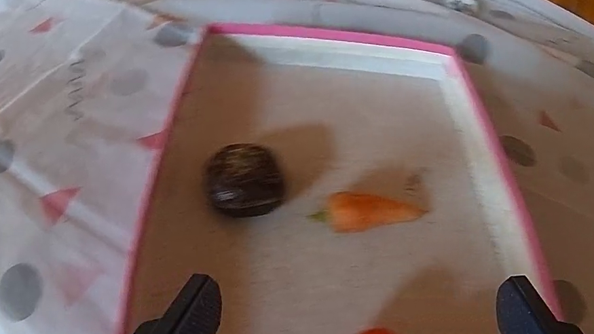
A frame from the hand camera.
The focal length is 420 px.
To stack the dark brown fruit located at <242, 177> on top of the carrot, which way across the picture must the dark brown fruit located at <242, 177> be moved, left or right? right
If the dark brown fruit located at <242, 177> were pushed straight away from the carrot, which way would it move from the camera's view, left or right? left
